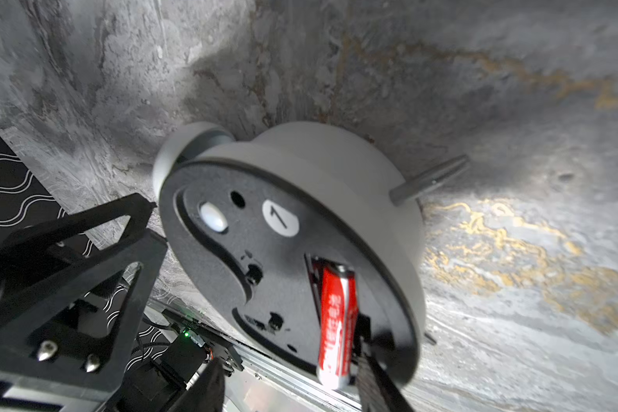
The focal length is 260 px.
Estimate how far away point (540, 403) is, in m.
0.140
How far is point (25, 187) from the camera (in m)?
0.499
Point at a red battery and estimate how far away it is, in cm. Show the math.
Pixel: (334, 319)
Edge pixels: (320, 325), (355, 327)
Size in pixels = sqrt((355 - 320)^2 + (327 - 325)^2) = 35 px
Physical size ≈ 1.3 cm
Distance = focal length * physical size / size in pixels = 260 * 1.3 / 35 = 9.7 cm
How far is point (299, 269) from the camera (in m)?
0.094
